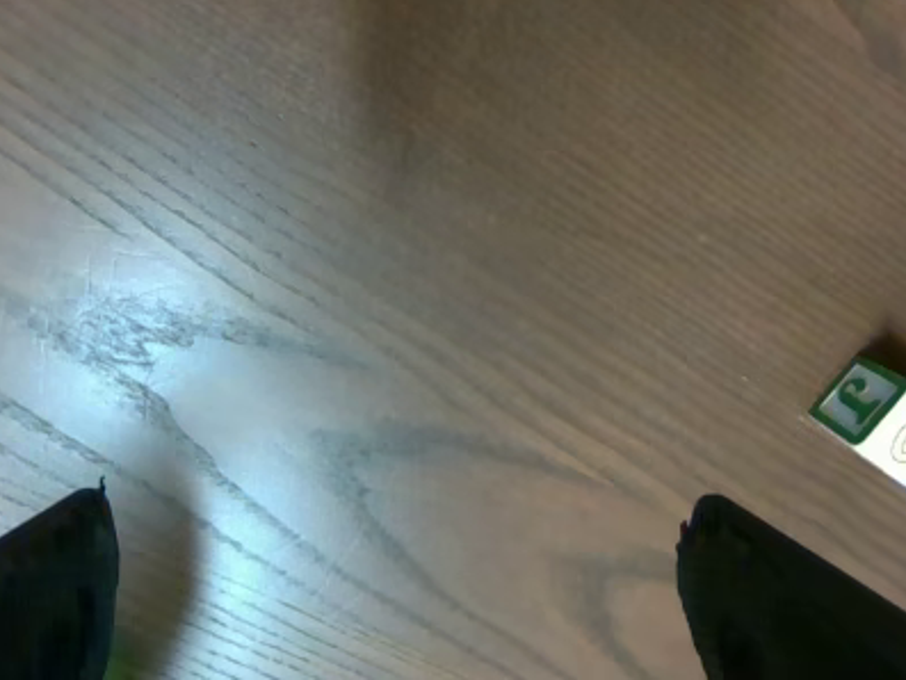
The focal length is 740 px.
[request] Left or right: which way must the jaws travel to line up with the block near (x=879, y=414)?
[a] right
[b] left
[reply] a
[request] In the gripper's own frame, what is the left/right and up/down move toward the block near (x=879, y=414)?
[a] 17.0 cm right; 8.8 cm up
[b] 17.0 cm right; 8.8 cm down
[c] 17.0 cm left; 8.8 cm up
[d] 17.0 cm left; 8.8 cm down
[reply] b
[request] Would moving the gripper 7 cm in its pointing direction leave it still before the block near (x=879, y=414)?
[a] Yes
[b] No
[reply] a
